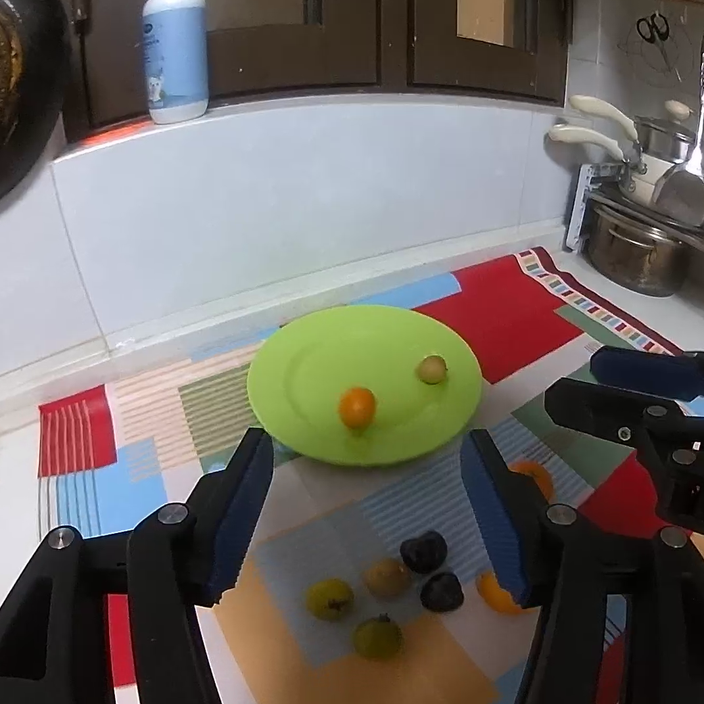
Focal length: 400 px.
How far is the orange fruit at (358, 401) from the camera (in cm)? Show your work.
Real size ~ 3.5 cm
Edge pixels: (351, 428), (363, 387)
Size in pixels = sqrt((363 - 351)**2 + (428 - 387)**2) = 43 px
Distance from the camera = focal length * real size / size in pixels = 400 * 3.5 / 43 = 32.6 cm
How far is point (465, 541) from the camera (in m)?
0.253
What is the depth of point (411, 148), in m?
0.425
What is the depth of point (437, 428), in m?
0.321
